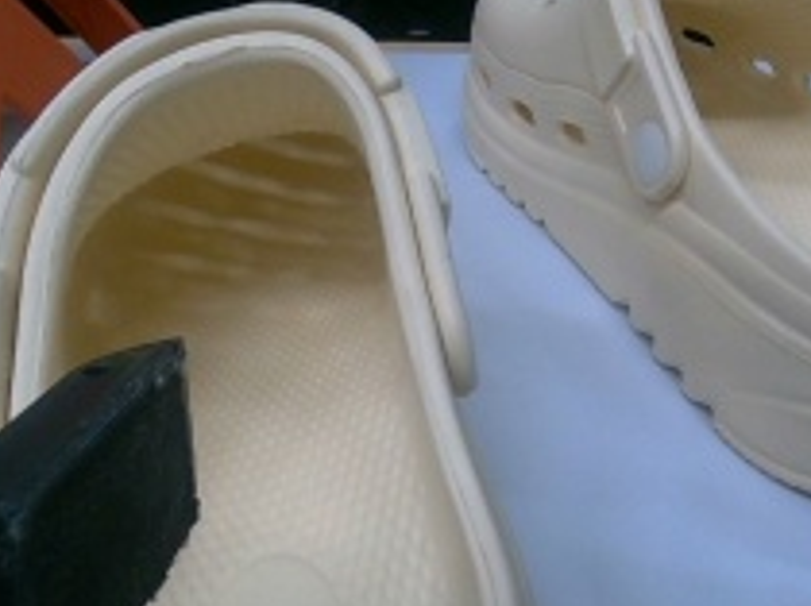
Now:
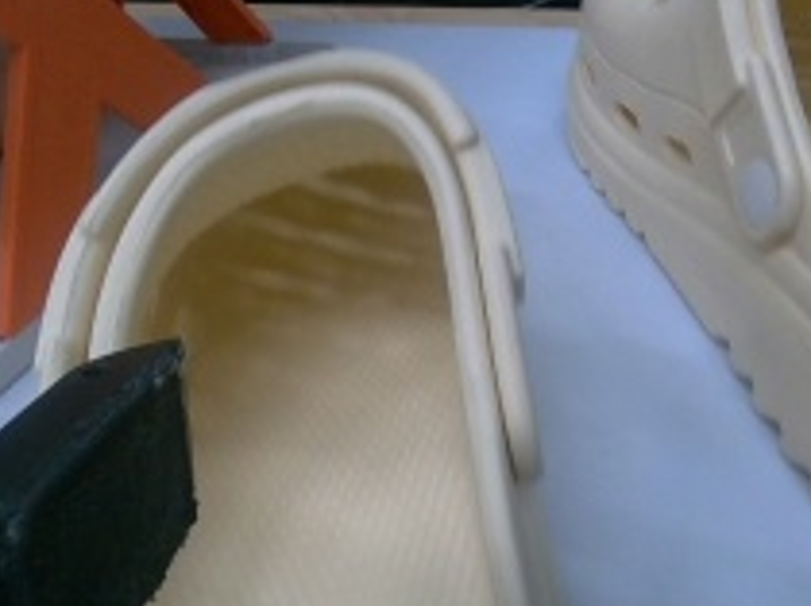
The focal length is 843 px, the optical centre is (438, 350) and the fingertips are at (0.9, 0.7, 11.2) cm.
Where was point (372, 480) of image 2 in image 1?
[306, 421]
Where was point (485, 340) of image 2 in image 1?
[418, 261]
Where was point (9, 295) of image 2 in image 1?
out of view
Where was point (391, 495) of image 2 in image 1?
[328, 434]
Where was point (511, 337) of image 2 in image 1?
[444, 262]
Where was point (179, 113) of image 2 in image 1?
[109, 58]
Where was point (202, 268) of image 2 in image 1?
[113, 254]
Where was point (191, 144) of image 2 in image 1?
[123, 85]
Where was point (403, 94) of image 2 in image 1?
[329, 42]
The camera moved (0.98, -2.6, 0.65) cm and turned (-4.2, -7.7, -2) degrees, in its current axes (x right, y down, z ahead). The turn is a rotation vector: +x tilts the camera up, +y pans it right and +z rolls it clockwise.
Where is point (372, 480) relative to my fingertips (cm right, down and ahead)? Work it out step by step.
Match in image 1: (306, 421)
Lens distortion: small
Corrected for the turn = (306, 421) rotated by (4.2, 7.7, 2) degrees = (419, 356)
Disparity in y = 356 - 480 = -124 px
Pixels from centre = 356 - 350 = 6 px
Depth = (focal length · move down - pixels from centre · move ahead) / disparity = (843 · (-2.6) - 6 · 0.65) / (-124) = (-2191.8 - 3.9) / (-124) = -2195.7 / (-124) = 17.7 cm
Right of the camera = (x - centre x) · depth / focal length = (372 - 438) · 17.7 / 843 = -1.4 cm
Down from the camera = (y - centre y) · depth / focal length = (480 - 350) · 17.7 / 843 = 2.7 cm
Offset = (right, down, depth) - fingertips = (-1.4, 2.7, 17.7) - (0.9, 0.7, 11.2) = (-2.3, 2.0, 6.5) cm
Is that point where the fingertips would close? no
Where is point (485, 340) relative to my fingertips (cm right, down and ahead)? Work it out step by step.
Match in image 1: (418, 261)
Lens distortion: small
Corrected for the turn = (418, 261) rotated by (4.2, 7.7, 2) degrees = (536, 198)
Disparity in y = 198 - 340 = -142 px
Pixels from centre = 198 - 350 = -152 px
Depth = (focal length · move down - pixels from centre · move ahead) / disparity = (843 · (-2.6) - (-152) · 0.65) / (-142) = (-2191.8 - (-98.8)) / (-142) = -2093 / (-142) = 14.7 cm
Right of the camera = (x - centre x) · depth / focal length = (485 - 438) · 14.7 / 843 = 0.8 cm
Down from the camera = (y - centre y) · depth / focal length = (340 - 350) · 14.7 / 843 = -0.2 cm
Offset = (right, down, depth) - fingertips = (0.8, -0.2, 14.7) - (0.9, 0.7, 11.2) = (-0.1, -0.9, 3.5) cm
Is that point where the fingertips would close? no
